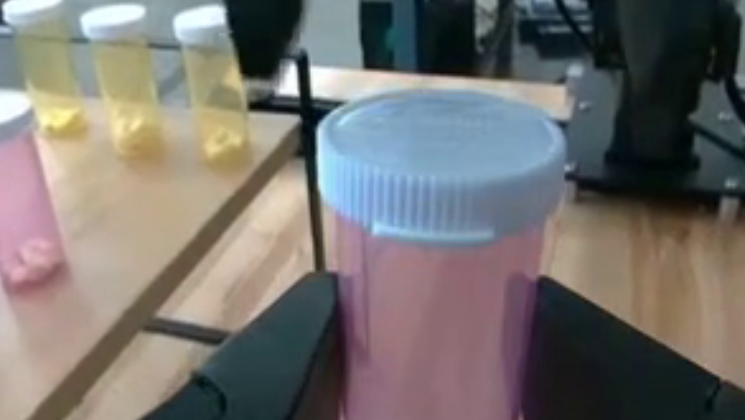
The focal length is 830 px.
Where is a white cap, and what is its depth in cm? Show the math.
Pixel: (438, 161)
Edge pixels: (319, 166), (563, 166)
Span in pixels = 563 - 319 = 244 px
Actual span ≈ 2.7 cm
Depth = focal length * actual span / span in pixels = 830 * 2.7 / 244 = 9.2 cm
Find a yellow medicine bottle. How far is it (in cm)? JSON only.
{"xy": [36, 14], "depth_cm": 35.6}
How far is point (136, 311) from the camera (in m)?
0.27
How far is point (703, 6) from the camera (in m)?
0.09
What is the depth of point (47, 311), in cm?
26.6
